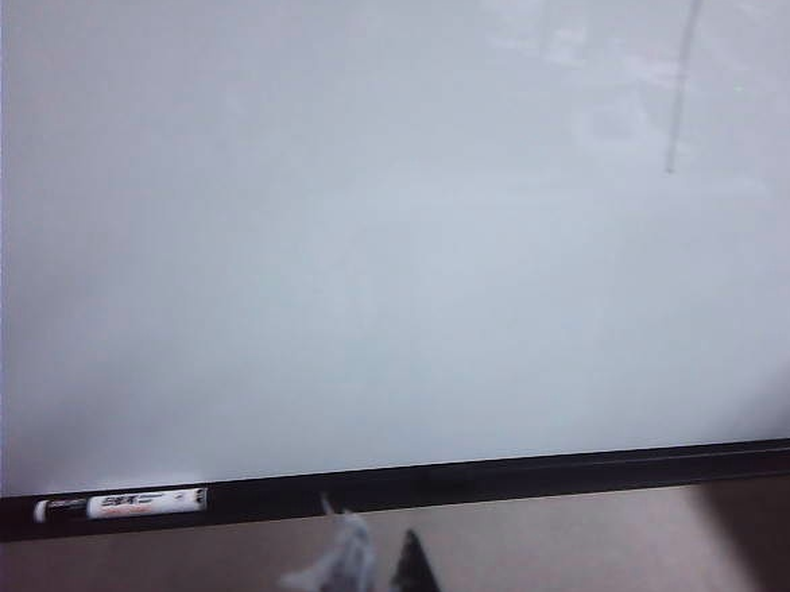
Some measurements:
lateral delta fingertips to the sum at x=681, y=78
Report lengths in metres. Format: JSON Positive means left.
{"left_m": -0.143}
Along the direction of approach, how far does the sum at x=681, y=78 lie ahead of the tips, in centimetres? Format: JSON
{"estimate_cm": 31.1}
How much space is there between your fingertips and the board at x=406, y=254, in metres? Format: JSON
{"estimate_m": 0.289}
